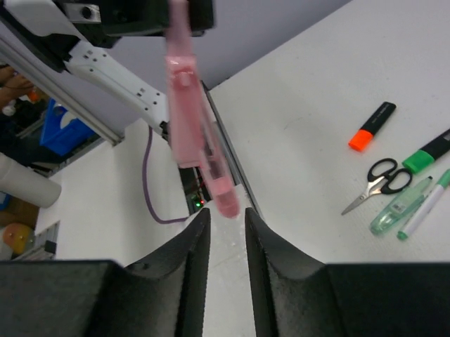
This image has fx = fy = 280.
Prompt: To make the centring error on the black-handled scissors worse, should the camera be rotated right or left?
(a) right
(b) left
Response: b

Prompt: Would cropping away the left half of this picture keep the black-handled scissors in view?
(a) yes
(b) no
Response: a

